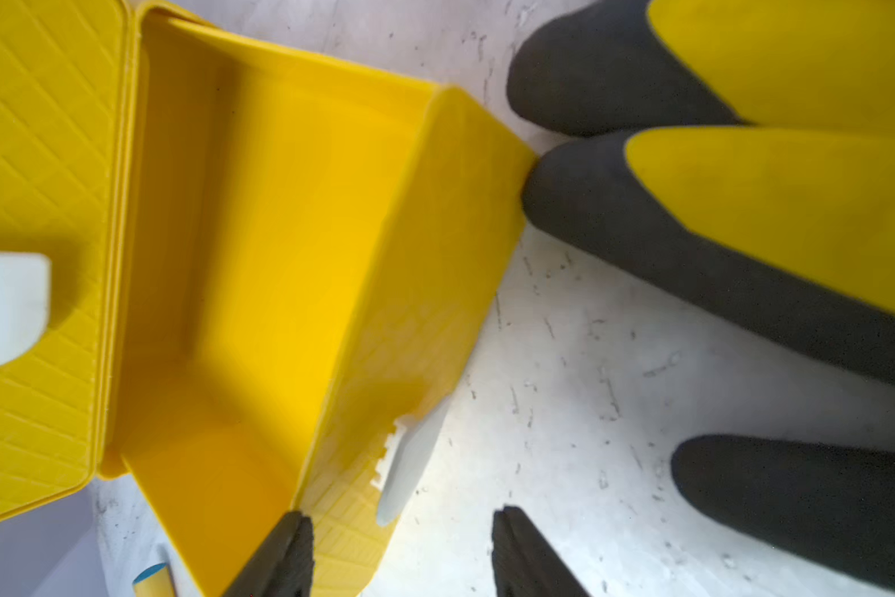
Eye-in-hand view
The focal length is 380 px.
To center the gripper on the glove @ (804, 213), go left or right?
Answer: right
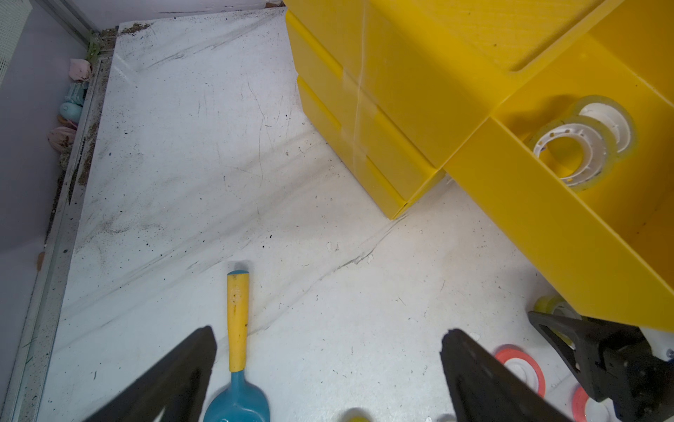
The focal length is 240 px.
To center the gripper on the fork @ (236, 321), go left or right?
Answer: left
